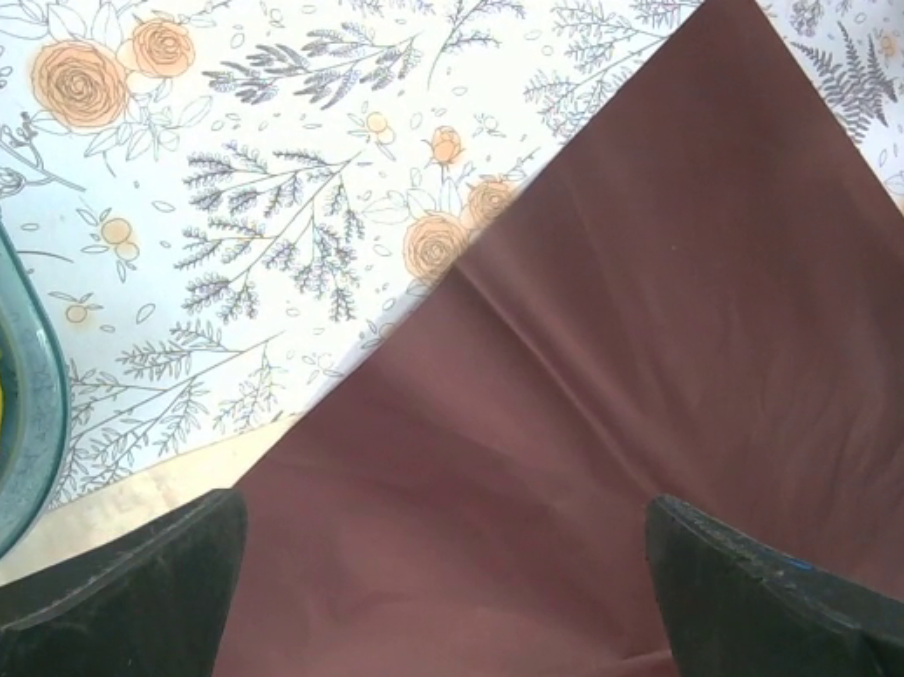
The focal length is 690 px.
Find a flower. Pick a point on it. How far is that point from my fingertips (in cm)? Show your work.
Where the fingertips would meet: at (442, 508), depth ≈ 14.9 cm
Flower: at (75, 77), depth ≈ 30.5 cm
Ahead = object depth - fingertip depth = 30.5 - 14.9 = 15.6 cm
Right of the fingertips ≈ -16.7 cm
Down from the fingertips ≈ -17.5 cm
Distance = sqrt(ahead^2 + right^2 + down^2) = sqrt(15.6^2 + (-16.7)^2 + (-17.5)^2) = 28.8 cm
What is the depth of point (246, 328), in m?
0.338
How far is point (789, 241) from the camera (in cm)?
44.4
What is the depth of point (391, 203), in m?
0.357
